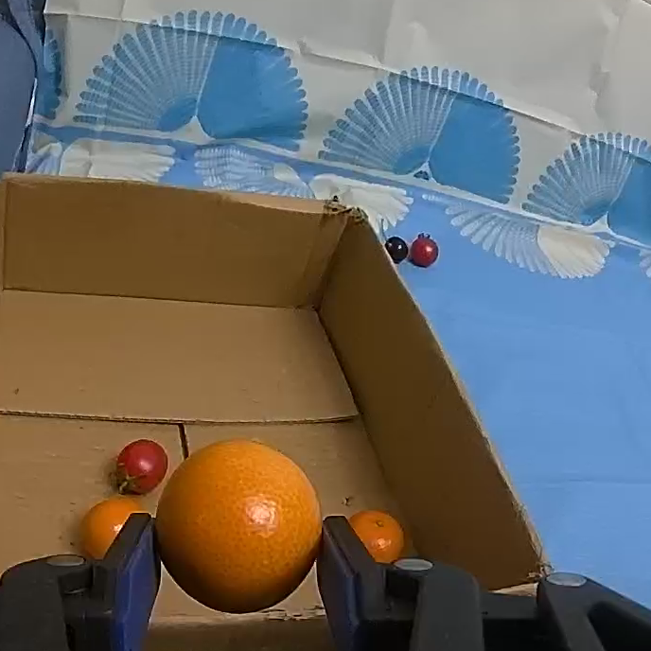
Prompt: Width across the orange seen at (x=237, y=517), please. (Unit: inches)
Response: 1.3 inches

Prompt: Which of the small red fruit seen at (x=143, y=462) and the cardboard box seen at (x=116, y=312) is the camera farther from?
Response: the cardboard box

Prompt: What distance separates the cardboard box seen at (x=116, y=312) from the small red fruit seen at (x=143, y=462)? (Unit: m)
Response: 0.165 meters

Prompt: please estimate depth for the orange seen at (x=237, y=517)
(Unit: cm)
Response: 13.2 centimeters

